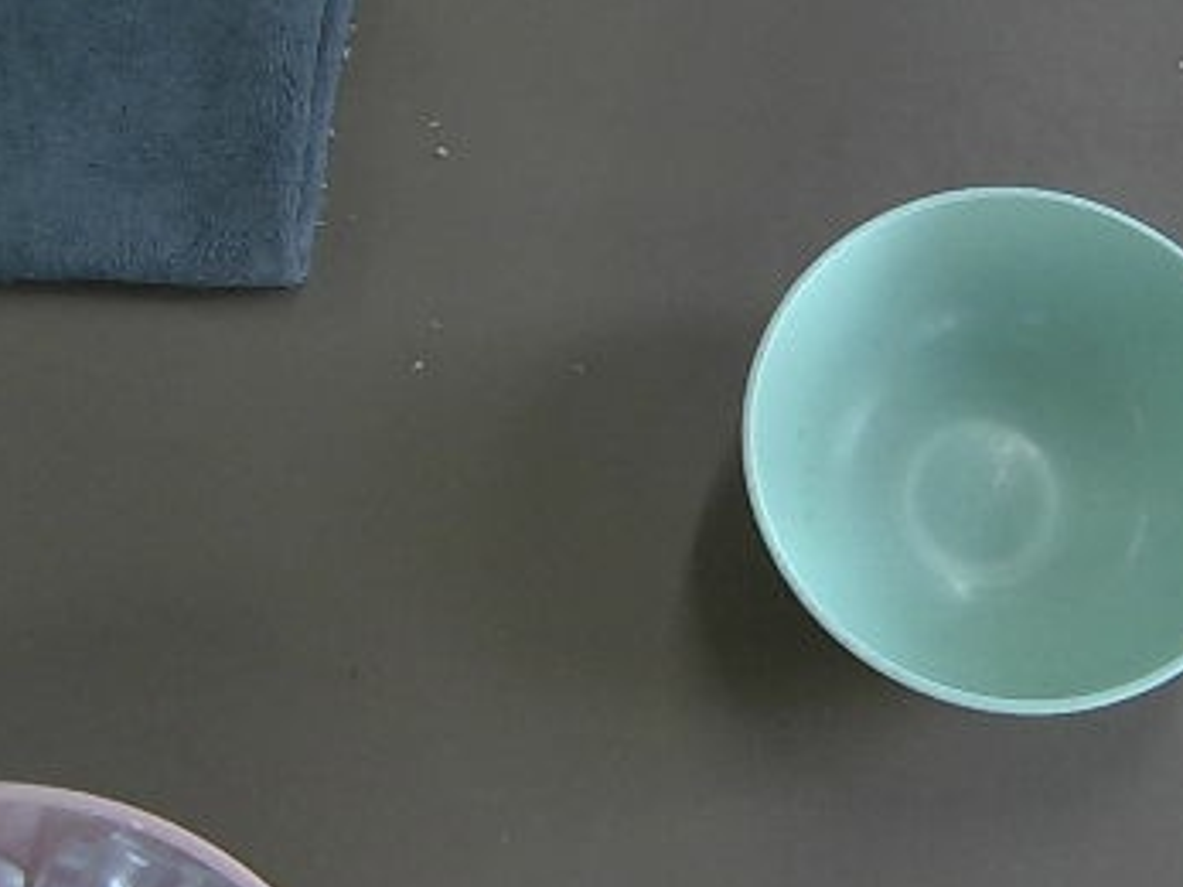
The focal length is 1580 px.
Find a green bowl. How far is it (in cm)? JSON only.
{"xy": [1021, 417], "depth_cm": 43.5}
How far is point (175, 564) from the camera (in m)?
0.436
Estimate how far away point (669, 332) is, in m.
0.458
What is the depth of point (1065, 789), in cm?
41.4
